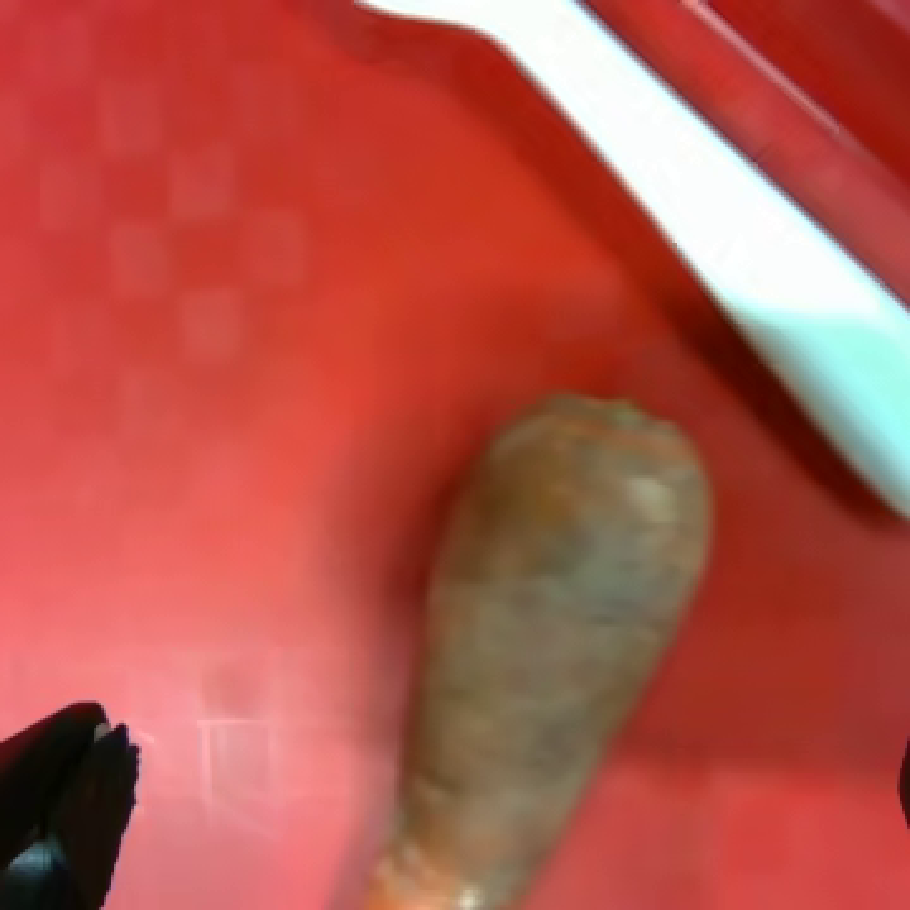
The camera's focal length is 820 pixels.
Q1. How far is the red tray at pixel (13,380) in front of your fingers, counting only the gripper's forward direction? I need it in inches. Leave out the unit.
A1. 2.4

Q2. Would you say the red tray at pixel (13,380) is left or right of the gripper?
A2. left

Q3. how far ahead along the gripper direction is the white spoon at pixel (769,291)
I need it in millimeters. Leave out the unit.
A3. 49

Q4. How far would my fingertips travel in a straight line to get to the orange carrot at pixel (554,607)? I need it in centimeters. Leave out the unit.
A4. 1.7

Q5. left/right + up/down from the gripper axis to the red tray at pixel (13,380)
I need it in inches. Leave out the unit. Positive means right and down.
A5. -3.4, -0.9

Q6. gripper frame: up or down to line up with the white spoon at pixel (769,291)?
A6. up

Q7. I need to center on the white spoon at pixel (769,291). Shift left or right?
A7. right

